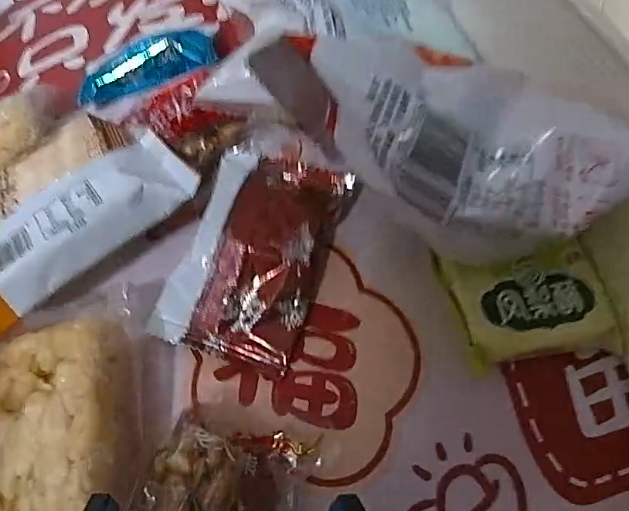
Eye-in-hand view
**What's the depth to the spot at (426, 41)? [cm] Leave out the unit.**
20.7

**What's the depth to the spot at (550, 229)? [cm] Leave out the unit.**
10.9

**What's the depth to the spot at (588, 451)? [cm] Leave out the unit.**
13.6

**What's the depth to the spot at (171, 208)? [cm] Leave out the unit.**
16.5

